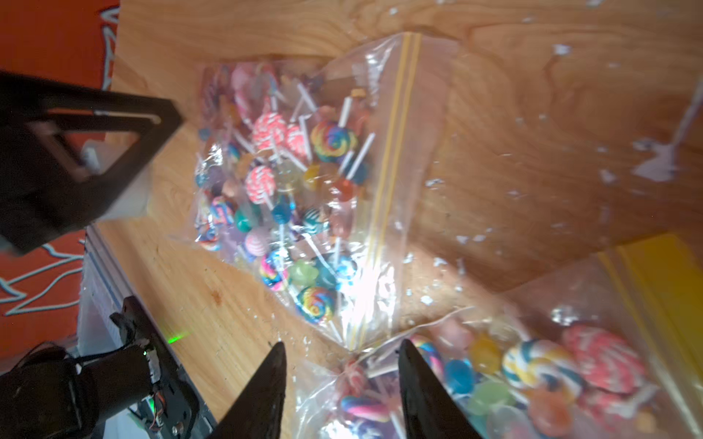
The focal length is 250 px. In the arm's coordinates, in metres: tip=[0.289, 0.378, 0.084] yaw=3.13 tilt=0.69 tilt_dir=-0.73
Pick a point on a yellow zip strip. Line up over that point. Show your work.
Yellow zip strip: at (406, 35)
Where the gripper would land: (403, 299)
Error right in the picture ≈ 0.000 m
Error up in the picture ≈ 0.146 m
Picture right, in the arm's axes = (cos(yaw), sin(yaw)) = (cos(3.13), sin(3.13)) = (-1.000, 0.012)
Picture up, in the arm's axes = (-sin(yaw), cos(yaw)) = (-0.012, -1.000)
Move = error right × picture right + error up × picture up = 0.000 × (-1.000, 0.012) + 0.146 × (-0.012, -1.000) = (-0.002, -0.146) m
New position = tip + move = (0.289, 0.378) + (-0.002, -0.146) = (0.287, 0.232) m
Length of the move = √((-0.002)² + (-0.146)²) = 0.146 m
Lined up already (within 0.02 m)? 0.146 ≥ 0.02, so no
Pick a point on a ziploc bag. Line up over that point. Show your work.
Ziploc bag: at (320, 142)
Where the gripper would land: (403, 299)
Error right in the picture ≈ -0.054 m
Error up in the picture ≈ 0.092 m
Picture right, in the arm's axes = (cos(yaw), sin(yaw)) = (cos(3.13), sin(3.13)) = (-1.000, 0.012)
Picture up, in the arm's axes = (-sin(yaw), cos(yaw)) = (-0.012, -1.000)
Move = error right × picture right + error up × picture up = -0.054 × (-1.000, 0.012) + 0.092 × (-0.012, -1.000) = (0.053, -0.093) m
New position = tip + move = (0.289, 0.378) + (0.053, -0.093) = (0.342, 0.285) m
Length of the move = √(0.053² + (-0.093)²) = 0.107 m
Lined up already (within 0.02 m)? 0.107 ≥ 0.02, so no
